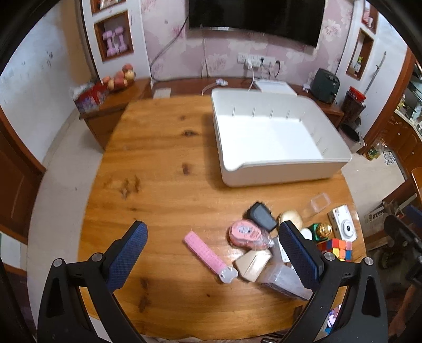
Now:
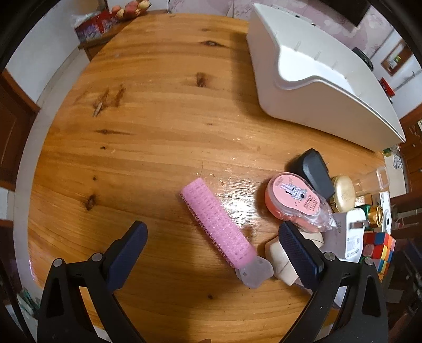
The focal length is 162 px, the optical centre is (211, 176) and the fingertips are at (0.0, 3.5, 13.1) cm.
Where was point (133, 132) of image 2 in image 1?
[152, 209]
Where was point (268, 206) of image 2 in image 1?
[231, 240]
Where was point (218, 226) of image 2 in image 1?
[205, 253]
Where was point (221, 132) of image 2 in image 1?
[201, 203]
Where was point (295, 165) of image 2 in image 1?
[247, 214]
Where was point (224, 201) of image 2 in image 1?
[207, 240]
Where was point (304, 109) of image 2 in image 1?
[248, 179]
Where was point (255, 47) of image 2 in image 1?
[215, 134]
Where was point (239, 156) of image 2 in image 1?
[214, 215]
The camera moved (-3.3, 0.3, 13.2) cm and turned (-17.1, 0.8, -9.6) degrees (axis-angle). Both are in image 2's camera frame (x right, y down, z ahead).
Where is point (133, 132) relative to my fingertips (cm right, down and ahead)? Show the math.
Match in image 1: (152, 209)
Lens distortion: too large to triangulate
Depth ≈ 15.6 cm
Right of the camera ≈ -8.4 cm
Down from the camera ≈ -4.8 cm
From the fingertips = (right, down, depth) − fingertips = (-8.4, -4.8, 15.6) − (0.0, 3.5, 13.1) = (-8.4, -8.3, 2.5) cm
Between the fingers? no
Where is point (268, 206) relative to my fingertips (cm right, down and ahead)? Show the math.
Match in image 1: (231, 240)
Lens distortion: small
With the camera's turn undone = (231, 240) rotated by (17.1, -0.8, 9.6) degrees = (221, 191)
Disparity in x = 221 − 268 = -47 px
Pixels from centre = 221 − 211 = 10 px
Depth = (focal length × move right − pixels from centre × move ahead) ÷ disparity = (162 × (-3.3) − 10 × 13.2) ÷ (-47) = (-534.6 − 132) ÷ (-47) = -666.6 ÷ (-47) = 14.2 cm
Right of the camera ≈ 5.3 cm
Down from the camera ≈ 2.8 cm
From the fingertips = (right, down, depth) − fingertips = (5.3, 2.8, 14.2) − (0.0, 3.5, 13.1) = (5.3, -0.7, 1.1) cm
Between the fingers? no
